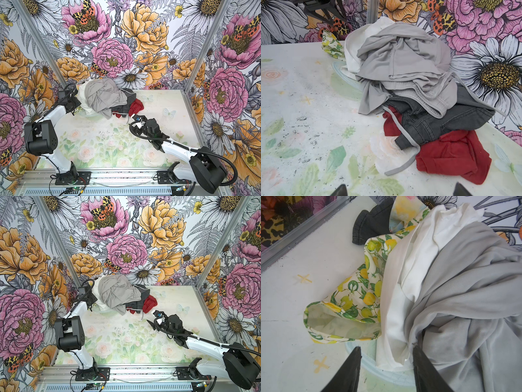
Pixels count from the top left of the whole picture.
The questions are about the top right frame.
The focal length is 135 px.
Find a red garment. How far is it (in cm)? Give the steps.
Location: (451, 155)
Edge pixels: (422, 145), (491, 161)
Size in the image = sqrt((491 - 422)**2 + (161 - 145)**2) = 71 px
Physical size ~ 15.0 cm
Depth = focal length * physical size / size in the image = 135 * 15.0 / 71 = 28.5 cm
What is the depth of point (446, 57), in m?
0.46
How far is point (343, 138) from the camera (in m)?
0.29
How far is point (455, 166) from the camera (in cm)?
27.5
